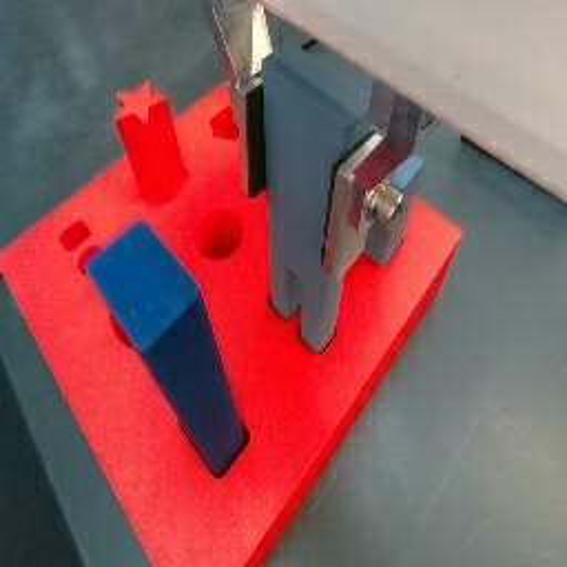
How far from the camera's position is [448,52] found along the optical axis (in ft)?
0.207

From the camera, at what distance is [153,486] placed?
0.170 meters

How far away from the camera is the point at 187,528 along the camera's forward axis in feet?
0.529

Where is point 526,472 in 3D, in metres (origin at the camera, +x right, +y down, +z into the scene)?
(0.153, 0.086, 0.210)

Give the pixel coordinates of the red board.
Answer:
(335, 444)

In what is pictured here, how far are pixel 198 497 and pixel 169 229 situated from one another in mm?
137

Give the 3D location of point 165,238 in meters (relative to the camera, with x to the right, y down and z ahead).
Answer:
(-0.078, -0.025, 0.241)

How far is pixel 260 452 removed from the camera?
0.573 ft

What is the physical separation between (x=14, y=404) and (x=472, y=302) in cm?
33.9

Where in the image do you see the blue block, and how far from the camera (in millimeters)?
[173, 346], 97 millimeters

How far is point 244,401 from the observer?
0.613 feet

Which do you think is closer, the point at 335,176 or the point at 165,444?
the point at 335,176

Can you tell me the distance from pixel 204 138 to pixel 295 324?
0.154m

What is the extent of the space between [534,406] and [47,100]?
0.426m

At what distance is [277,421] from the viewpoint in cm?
18.1

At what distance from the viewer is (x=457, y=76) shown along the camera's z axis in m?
0.064

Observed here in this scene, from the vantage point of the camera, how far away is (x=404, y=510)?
20.4 centimetres

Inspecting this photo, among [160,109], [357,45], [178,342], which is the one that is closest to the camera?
[357,45]

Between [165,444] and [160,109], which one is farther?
[160,109]
